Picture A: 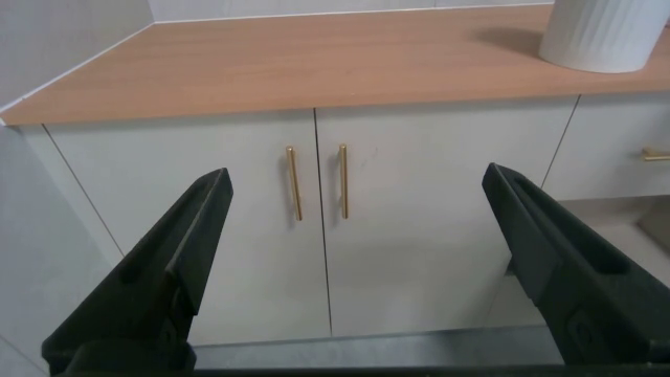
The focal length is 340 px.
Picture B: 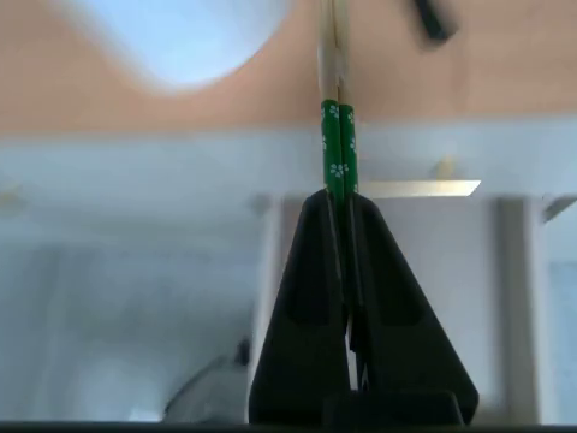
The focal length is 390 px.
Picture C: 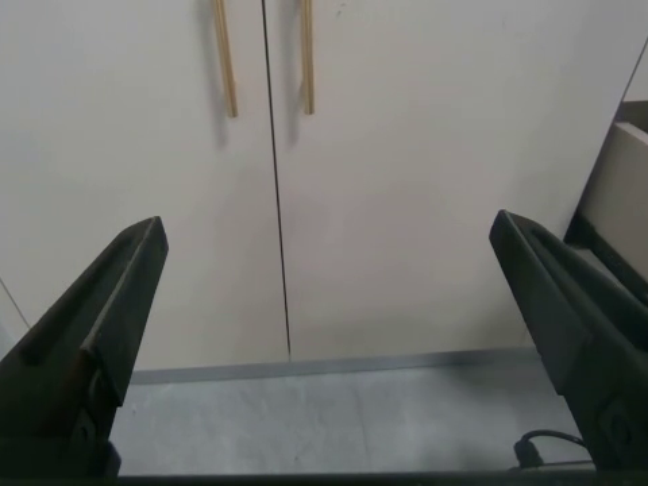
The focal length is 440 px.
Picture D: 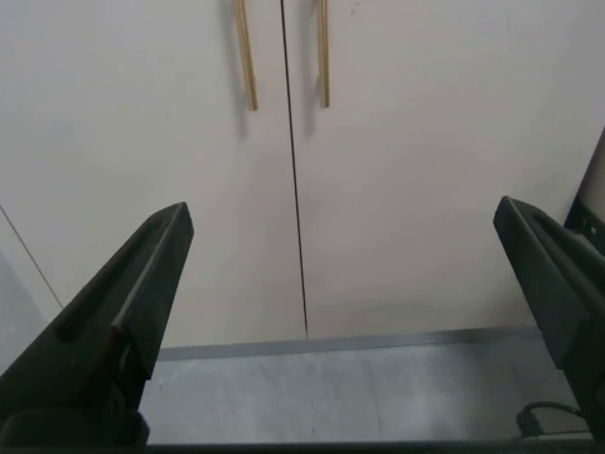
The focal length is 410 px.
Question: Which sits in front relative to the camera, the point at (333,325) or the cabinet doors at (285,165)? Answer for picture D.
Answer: Comparing the point at (333,325) with the cabinet doors at (285,165), the nearer to the camera is the cabinet doors at (285,165).

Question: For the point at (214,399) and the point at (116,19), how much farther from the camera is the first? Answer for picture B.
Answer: Measured from the camera, the point at (214,399) sits behind the point at (116,19) by 21.8 inches.

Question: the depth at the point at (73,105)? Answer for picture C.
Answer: The z-distance from the camera to the point at (73,105) is 17.3 inches.

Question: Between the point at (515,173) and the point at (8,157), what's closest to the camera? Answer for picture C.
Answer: Looking at the point at (515,173) and the point at (8,157), what sits nearer the lens is the point at (8,157).

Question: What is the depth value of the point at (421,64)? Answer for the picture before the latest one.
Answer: The image puts the point at (421,64) at a depth of 18.4 inches.

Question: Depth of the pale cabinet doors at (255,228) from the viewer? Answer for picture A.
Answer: From the lens, the pale cabinet doors at (255,228) are about 24.5 inches away.

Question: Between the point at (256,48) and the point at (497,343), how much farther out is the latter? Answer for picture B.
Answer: The difference in camera distance, the point at (497,343) minus the point at (256,48), is 10.2 inches.

